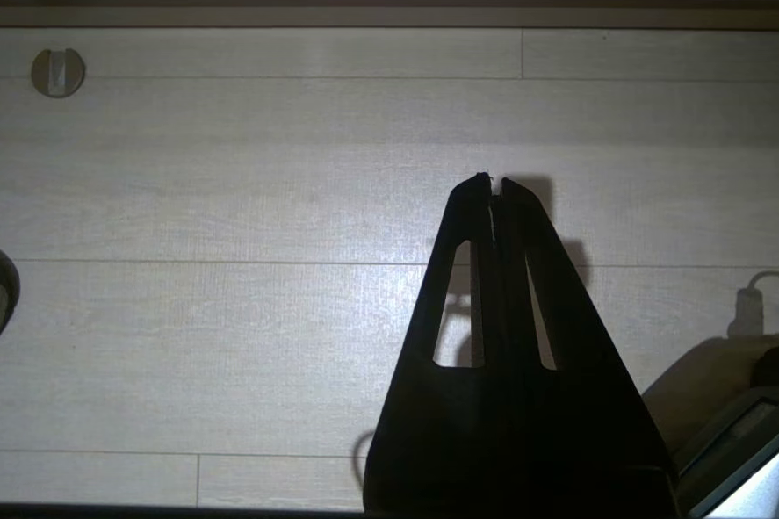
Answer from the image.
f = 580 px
* **camera range to the small round floor fitting:** 609 millimeters
* **the small round floor fitting_width:** 59 millimeters
